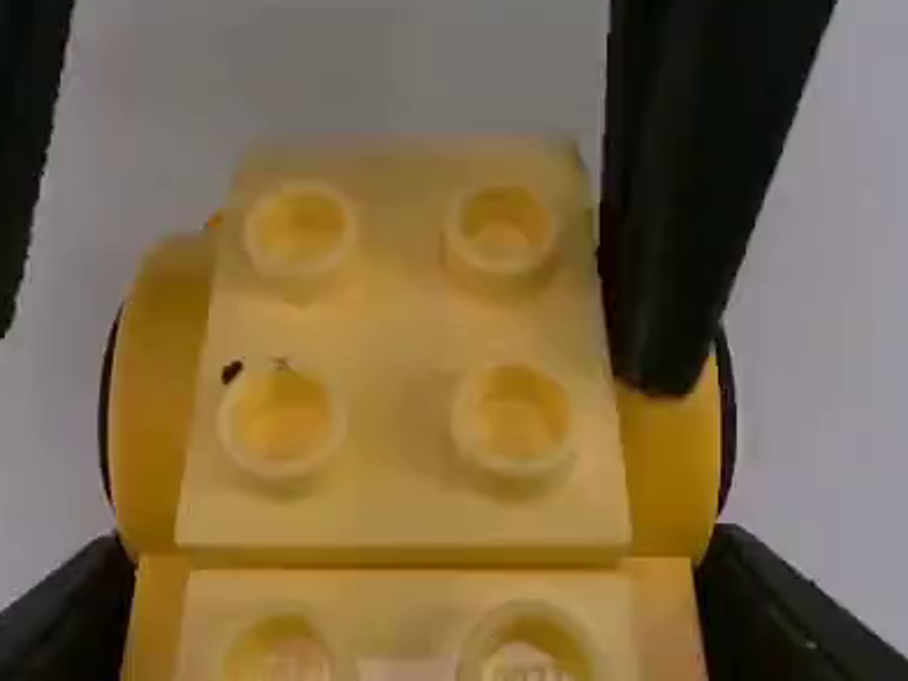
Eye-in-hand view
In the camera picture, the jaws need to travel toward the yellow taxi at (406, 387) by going up.
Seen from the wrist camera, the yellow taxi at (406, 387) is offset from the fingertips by 0.1 cm left.
